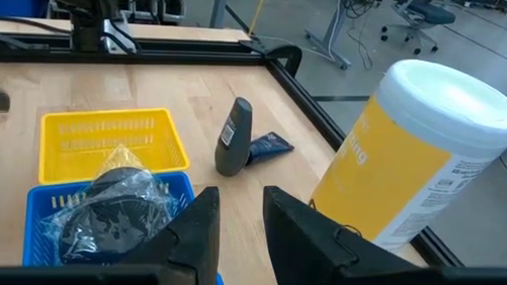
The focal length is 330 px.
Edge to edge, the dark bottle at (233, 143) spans 0.038 meters.
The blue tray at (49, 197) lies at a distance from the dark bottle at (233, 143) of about 0.210 meters.
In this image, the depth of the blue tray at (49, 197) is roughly 0.305 meters.
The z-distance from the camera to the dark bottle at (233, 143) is 0.400 meters.
